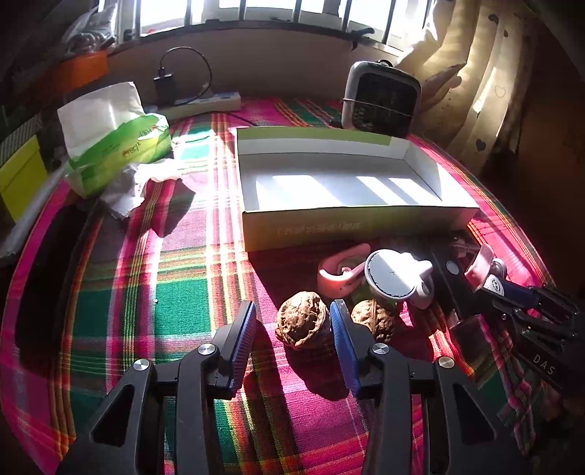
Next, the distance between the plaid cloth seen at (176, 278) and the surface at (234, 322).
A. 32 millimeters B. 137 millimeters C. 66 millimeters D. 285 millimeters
C

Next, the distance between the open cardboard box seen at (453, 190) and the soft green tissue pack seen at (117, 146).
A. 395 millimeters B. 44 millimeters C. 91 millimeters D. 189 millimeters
A

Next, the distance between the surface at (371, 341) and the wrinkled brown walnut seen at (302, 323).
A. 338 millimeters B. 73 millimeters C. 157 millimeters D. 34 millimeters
D

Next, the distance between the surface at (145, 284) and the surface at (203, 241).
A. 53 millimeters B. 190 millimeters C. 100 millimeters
A

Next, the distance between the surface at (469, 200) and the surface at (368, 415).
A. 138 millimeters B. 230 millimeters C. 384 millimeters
B

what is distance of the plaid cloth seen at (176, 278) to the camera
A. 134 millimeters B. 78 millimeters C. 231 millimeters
A

